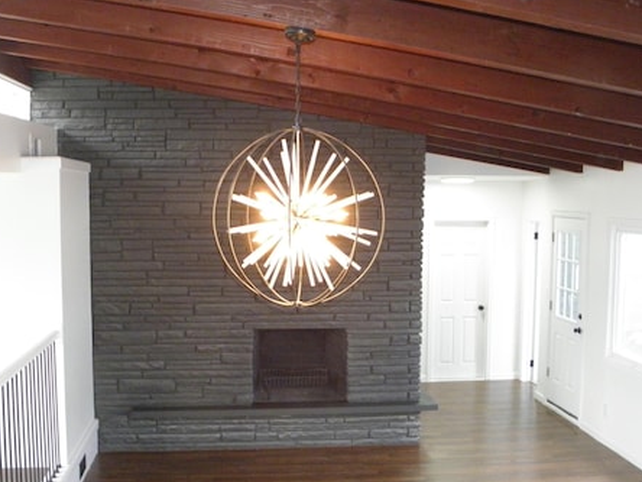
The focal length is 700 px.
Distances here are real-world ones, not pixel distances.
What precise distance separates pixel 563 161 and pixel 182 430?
3964 millimetres

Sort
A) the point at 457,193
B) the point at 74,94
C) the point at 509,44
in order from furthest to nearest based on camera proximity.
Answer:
the point at 457,193
the point at 74,94
the point at 509,44

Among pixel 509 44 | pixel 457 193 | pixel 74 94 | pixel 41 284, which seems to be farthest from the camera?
pixel 457 193

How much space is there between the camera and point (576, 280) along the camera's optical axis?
666cm

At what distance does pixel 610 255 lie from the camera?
19.3 ft

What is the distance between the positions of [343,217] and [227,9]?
991mm

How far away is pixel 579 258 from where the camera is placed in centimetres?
658

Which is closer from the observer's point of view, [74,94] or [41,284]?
[41,284]

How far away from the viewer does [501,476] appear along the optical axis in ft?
17.0

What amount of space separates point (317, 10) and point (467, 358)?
18.7 ft

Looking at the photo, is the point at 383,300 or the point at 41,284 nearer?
the point at 41,284

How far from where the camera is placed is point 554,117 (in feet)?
14.1

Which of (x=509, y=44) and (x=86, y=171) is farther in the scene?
(x=86, y=171)

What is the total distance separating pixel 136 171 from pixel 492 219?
4.00m

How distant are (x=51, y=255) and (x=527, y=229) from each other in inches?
200

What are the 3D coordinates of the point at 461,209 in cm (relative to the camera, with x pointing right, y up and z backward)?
(152, 34, -765)

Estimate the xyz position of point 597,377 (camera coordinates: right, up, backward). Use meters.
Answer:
(2.35, -1.16, -6.06)

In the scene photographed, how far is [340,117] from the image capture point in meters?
5.57

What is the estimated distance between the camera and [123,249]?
218 inches

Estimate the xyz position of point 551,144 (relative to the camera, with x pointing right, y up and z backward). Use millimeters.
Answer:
(1616, 680, -5018)

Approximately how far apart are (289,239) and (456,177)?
4.72 meters

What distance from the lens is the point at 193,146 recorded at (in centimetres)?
555

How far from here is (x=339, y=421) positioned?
5.79 m
